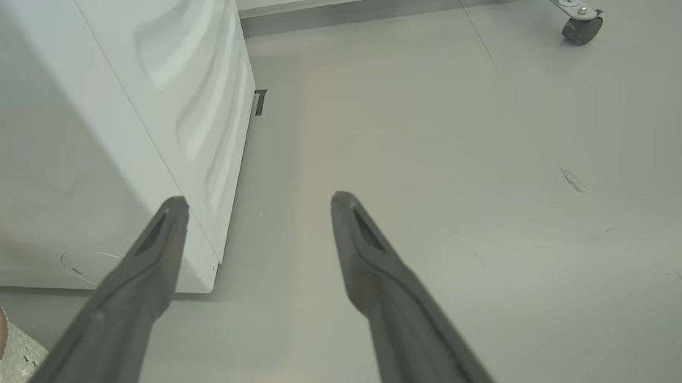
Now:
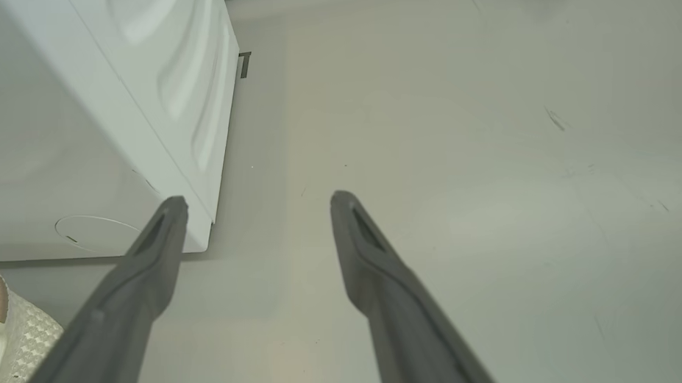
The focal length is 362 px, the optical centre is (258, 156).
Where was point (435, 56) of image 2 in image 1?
[450, 108]
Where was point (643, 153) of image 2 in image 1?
[660, 221]
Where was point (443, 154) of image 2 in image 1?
[456, 209]
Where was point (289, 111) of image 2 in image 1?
[302, 152]
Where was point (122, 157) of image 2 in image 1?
[137, 199]
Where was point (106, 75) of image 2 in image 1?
[128, 118]
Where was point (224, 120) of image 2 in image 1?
[236, 158]
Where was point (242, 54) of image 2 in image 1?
[258, 91]
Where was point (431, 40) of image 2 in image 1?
[446, 91]
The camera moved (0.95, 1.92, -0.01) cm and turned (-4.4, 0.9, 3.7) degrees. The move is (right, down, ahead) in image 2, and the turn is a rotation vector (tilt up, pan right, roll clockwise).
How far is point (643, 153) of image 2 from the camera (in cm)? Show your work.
Same point in image 1: (660, 221)
Lens distortion: too large to triangulate
Depth ≈ 43.0 cm
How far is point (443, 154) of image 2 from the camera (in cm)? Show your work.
Same point in image 1: (456, 209)
Lens distortion: small
Without the rotation = (456, 209) rotated by (4.4, -0.9, -3.7) degrees = (449, 168)
Disparity in y = 168 - 154 = 14 px
Pixels from centre = 168 - 156 = 12 px
Depth = (focal length · move down - pixels from centre · move ahead) / disparity = (362 · 1.92 - 12 · (-0.01)) / 14 = (695.04 - (-0.12)) / 14 = 695.16 / 14 = 49.7 cm
